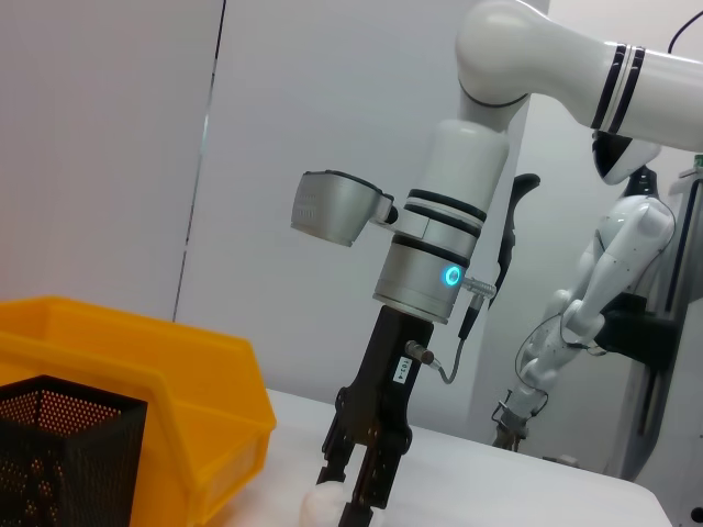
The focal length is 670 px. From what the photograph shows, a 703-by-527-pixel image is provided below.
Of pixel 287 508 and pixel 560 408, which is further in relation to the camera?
pixel 560 408

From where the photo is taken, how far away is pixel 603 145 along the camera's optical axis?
1984mm

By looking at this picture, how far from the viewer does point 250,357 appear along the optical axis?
0.535 metres

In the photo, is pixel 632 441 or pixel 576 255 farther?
pixel 576 255

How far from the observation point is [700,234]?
1.868 metres

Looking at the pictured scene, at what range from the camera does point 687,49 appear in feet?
7.842

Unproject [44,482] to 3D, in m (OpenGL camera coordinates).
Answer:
(-0.142, -0.102, -0.320)

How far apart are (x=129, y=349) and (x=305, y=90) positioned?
1.437 ft

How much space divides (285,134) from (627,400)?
1.599 m

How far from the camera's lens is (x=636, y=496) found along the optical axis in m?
0.698

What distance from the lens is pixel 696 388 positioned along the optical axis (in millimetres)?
1854

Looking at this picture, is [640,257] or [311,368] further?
[640,257]

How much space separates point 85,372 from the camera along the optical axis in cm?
41.7

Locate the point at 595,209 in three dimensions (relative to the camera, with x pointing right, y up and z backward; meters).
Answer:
(0.917, 0.211, -2.455)

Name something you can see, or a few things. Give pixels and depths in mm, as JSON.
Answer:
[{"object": "white ball", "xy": [325, 505], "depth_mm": 471}]

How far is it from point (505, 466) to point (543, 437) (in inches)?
76.81

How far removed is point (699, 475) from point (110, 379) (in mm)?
1924

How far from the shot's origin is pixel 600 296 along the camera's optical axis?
183.3cm
